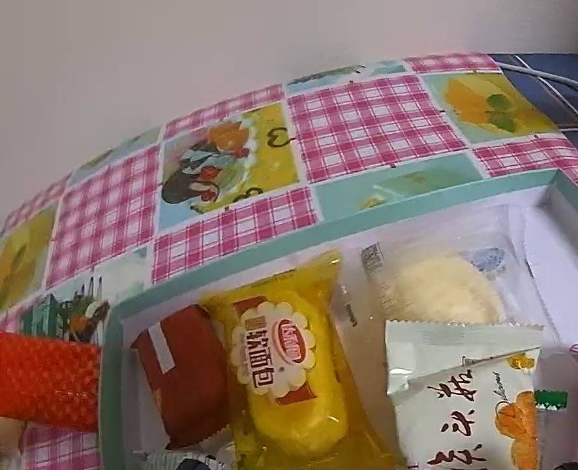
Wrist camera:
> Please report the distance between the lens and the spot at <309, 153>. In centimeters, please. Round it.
around 32 cm
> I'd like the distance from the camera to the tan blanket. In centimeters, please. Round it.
not in this picture
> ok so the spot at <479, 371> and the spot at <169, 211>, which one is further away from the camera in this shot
the spot at <169, 211>
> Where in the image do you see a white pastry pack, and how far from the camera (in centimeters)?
<469, 427>, 12 cm
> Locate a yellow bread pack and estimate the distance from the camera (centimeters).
<291, 382>, 15 cm
